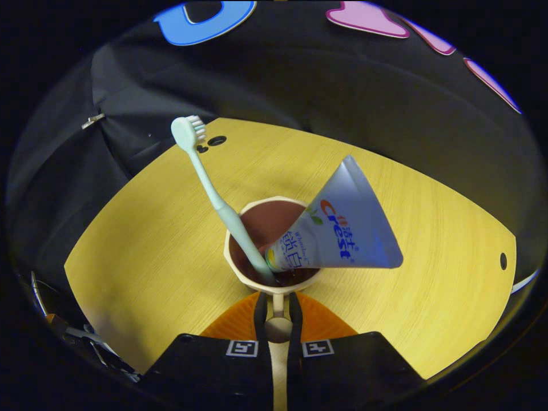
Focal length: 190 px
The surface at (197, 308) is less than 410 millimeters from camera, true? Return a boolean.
true
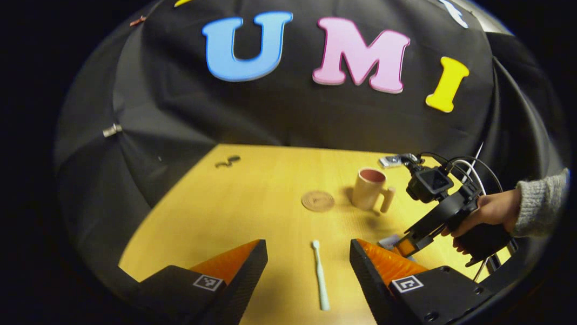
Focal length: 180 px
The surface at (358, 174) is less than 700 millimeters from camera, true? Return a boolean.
true
